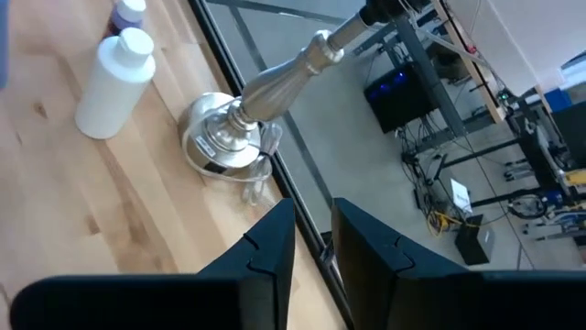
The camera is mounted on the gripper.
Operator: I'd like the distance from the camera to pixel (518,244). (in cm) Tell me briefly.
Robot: In this image, the depth of pixel (518,244) is roughly 384.1cm.
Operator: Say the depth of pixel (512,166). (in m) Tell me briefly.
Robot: From where the picture was taken, pixel (512,166) is about 4.721m away.
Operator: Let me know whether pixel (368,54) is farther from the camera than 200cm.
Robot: yes
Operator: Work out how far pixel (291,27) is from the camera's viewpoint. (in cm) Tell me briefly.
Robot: The distance from the camera to pixel (291,27) is 235.3cm.
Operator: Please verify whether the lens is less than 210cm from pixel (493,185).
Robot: no
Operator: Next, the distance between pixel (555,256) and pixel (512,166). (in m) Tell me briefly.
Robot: The real-world distance between pixel (555,256) and pixel (512,166) is approximately 1.620m.
